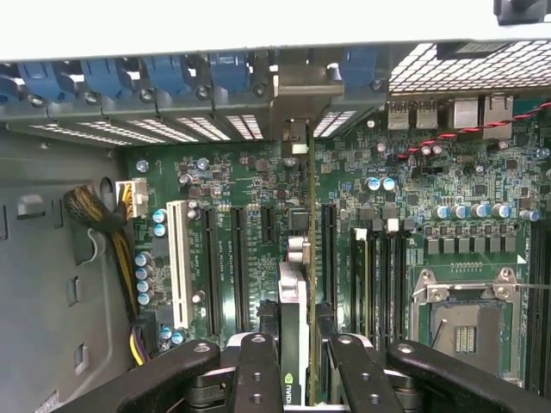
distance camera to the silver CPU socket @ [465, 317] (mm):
235
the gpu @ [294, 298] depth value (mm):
137
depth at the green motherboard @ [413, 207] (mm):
231
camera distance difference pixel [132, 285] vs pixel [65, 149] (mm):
57
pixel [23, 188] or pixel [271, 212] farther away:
pixel [271, 212]
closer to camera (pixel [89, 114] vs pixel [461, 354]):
pixel [89, 114]
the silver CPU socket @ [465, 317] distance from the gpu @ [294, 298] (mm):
165
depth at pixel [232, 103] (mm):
122
